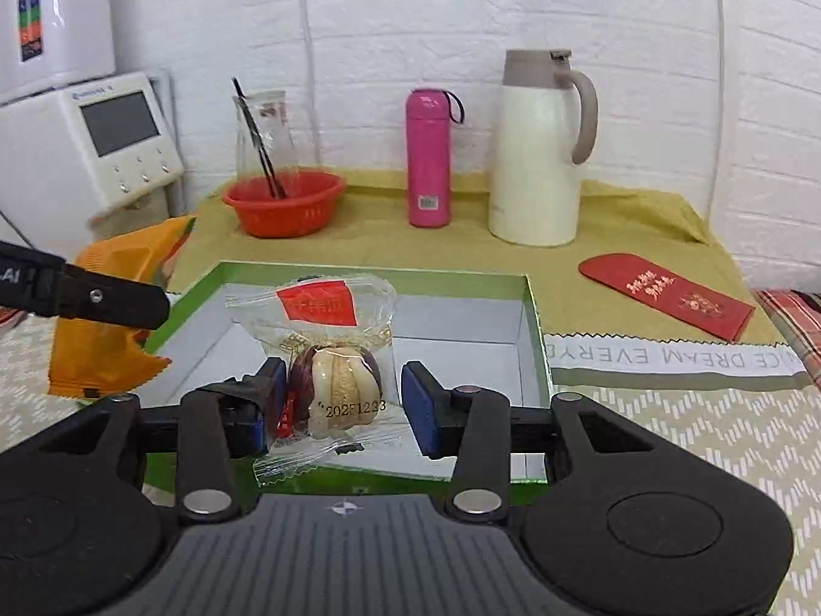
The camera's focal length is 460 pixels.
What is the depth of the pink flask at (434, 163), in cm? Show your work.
Real span ~ 19.6 cm
Opposite edges: (434, 89), (434, 226)
Span in pixels = 226 - 89 = 137 px
Distance from the camera = focal length * real span / span in pixels = 460 * 19.6 / 137 = 65.8 cm
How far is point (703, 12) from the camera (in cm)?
45.7
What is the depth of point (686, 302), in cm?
40.2
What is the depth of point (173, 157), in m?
0.813
